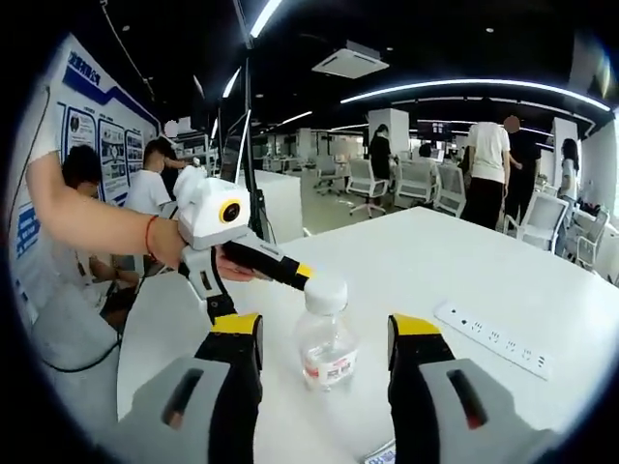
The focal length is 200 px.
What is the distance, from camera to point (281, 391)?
0.643 ft

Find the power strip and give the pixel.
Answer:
(492, 338)

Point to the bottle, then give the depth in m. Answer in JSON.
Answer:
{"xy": [326, 338], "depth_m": 0.144}

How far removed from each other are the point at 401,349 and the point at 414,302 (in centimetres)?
32.7

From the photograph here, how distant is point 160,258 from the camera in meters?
0.201

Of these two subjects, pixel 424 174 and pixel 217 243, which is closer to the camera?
pixel 217 243

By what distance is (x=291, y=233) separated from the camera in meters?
2.097

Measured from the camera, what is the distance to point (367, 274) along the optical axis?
17.79 inches

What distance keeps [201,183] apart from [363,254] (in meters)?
0.444

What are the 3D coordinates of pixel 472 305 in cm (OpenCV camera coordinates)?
(30.3, 16.1, 30.1)

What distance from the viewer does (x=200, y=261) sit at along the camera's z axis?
0.566ft

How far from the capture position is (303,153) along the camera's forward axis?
5.170m

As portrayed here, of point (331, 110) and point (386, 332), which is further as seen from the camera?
point (331, 110)

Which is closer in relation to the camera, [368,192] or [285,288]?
[285,288]

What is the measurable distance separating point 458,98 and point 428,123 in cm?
245.7

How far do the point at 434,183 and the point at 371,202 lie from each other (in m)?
1.095

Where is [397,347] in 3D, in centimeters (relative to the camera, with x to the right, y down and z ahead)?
(3.4, 5.4, 7.4)

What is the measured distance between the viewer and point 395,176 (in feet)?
10.054

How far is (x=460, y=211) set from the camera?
191.3cm
